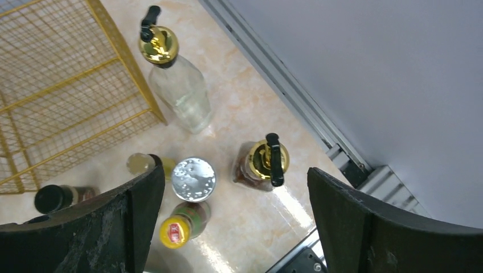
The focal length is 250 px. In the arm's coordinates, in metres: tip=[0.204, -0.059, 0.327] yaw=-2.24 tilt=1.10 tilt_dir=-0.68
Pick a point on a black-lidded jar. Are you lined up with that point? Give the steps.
Black-lidded jar: at (56, 197)
Where the gripper would land if lowered straight down: (234, 189)
Gap right in the image ~ -0.249 m
Gap up in the image ~ -0.016 m
Image right, in the arm's axes = (cos(yaw), sin(yaw)) = (cos(-2.24), sin(-2.24)) = (-0.620, -0.784)
Image up, in the arm's axes = (-sin(yaw), cos(yaw)) = (0.784, -0.620)
Move = gap right * image right + gap up * image up = -0.249 * (-0.620, -0.784) + (-0.016) * (0.784, -0.620) = (0.142, 0.205) m
Goal = tip + move = (0.204, -0.059) + (0.142, 0.205) = (0.346, 0.146) m
Distance to move = sqrt(0.142**2 + 0.205**2) = 0.249 m
Lined up (within 0.02 m)? 0.249 >= 0.02, so no
